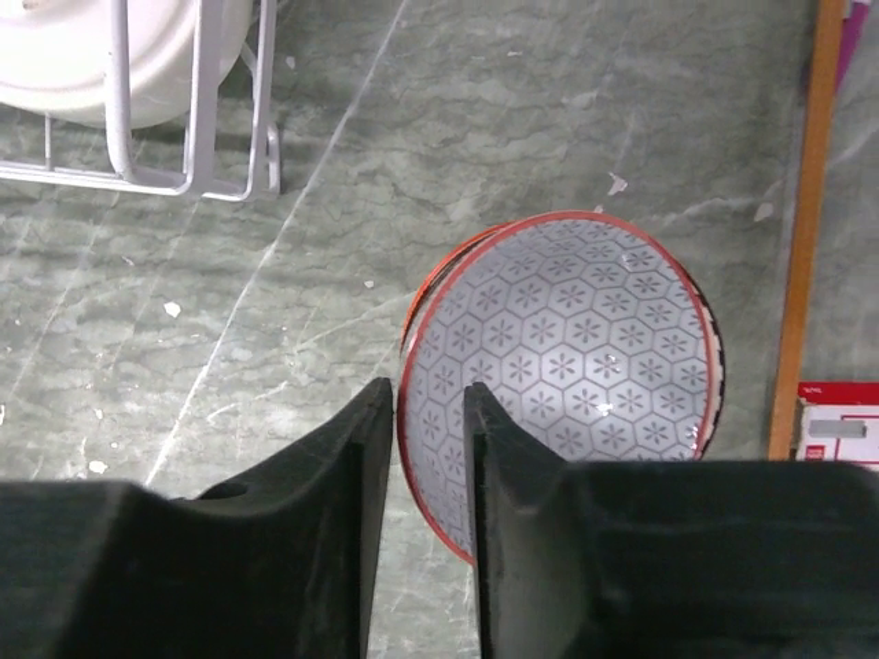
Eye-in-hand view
Horizontally in the photo, is the path from the dish rack seen at <194, 179> to the patterned bowl seen at <566, 309> to the right or to the left? right
In the image, should the dish rack seen at <194, 179> move up or down to reach the patterned bowl seen at <566, 309>? down
Does a forward move of 0.8 inches take the gripper's fingertips past the dish rack seen at <194, 179>? Yes or no? no
